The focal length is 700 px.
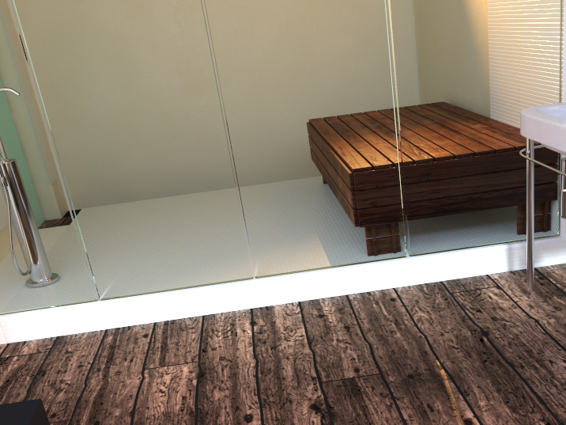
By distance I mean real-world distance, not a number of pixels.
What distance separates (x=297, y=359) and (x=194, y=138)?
976 mm

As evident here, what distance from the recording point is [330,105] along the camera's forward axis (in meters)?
2.85

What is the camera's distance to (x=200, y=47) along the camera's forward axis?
2.76 metres

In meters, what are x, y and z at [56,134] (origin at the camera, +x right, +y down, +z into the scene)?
(-0.88, -0.30, 2.80)

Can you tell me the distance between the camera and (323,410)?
2187mm

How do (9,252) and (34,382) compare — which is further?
(9,252)

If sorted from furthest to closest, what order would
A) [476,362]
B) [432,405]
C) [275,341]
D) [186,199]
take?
1. [186,199]
2. [275,341]
3. [476,362]
4. [432,405]

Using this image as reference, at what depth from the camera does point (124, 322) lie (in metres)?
3.04

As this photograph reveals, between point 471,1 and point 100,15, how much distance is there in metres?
1.41

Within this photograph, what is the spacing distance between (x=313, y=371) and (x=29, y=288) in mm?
1325

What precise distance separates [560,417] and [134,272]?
1795mm

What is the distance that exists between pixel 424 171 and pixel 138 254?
1252 mm

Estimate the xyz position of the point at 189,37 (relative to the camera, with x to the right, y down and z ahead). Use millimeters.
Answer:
(-355, -660, 2744)

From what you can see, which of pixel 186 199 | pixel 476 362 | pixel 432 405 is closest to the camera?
pixel 432 405

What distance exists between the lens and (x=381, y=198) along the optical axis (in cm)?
298

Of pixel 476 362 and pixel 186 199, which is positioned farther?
pixel 186 199

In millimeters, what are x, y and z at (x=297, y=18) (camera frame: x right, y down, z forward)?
(57, -736, 2757)

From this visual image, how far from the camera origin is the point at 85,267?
2.97m

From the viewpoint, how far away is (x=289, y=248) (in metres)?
3.02

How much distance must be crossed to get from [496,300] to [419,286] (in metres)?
0.36

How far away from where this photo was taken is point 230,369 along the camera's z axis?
99.7 inches

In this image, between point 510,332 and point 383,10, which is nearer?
point 510,332

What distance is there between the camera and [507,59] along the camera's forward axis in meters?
2.85
